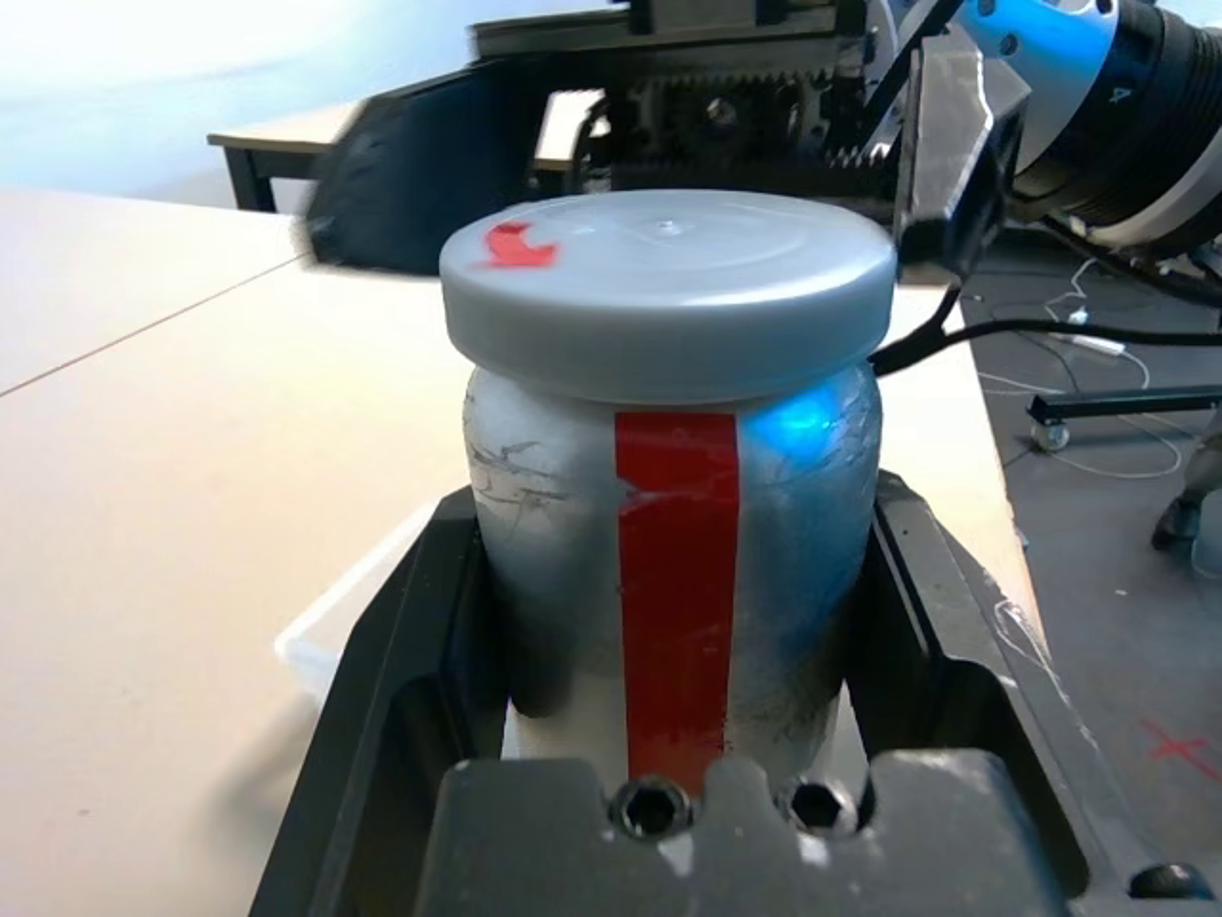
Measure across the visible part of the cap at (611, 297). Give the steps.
Physical size ≈ 4.8 cm
Edge pixels: (443, 297), (890, 297)
Size in pixels = 890 - 443 = 447 px
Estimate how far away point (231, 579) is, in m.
0.326
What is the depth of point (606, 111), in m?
0.160
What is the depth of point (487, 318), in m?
0.078
